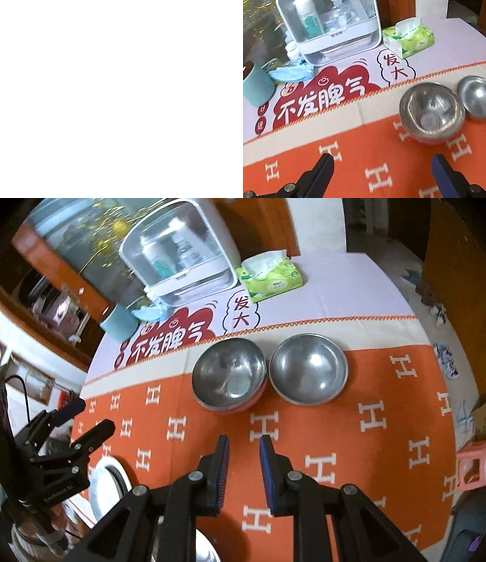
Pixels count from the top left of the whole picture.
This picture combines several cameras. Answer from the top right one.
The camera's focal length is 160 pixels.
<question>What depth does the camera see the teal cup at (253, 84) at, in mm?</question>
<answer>406</answer>
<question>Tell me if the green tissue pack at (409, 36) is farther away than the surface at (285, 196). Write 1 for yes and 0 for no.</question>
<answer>1</answer>
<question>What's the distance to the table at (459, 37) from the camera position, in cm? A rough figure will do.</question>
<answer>47</answer>
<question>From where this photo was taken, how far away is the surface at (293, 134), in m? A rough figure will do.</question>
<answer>0.37</answer>
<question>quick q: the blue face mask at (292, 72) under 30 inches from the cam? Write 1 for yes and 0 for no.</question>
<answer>1</answer>
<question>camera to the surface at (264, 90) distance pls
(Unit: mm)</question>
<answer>450</answer>
